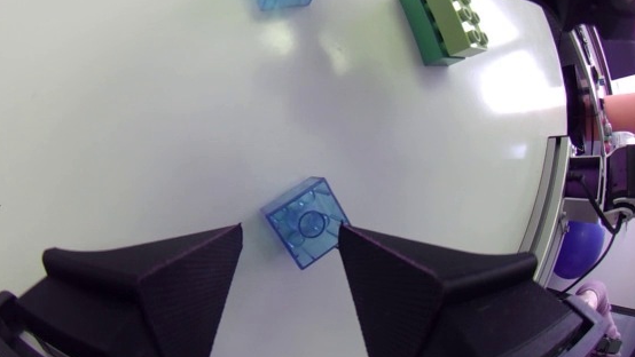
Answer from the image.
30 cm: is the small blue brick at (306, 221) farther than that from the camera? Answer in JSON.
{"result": false}

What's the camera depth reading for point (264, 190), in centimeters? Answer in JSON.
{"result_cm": 13.0}

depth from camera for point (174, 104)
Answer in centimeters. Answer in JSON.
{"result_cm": 11.1}

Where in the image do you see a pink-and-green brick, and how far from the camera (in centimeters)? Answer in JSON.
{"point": null, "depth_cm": null}

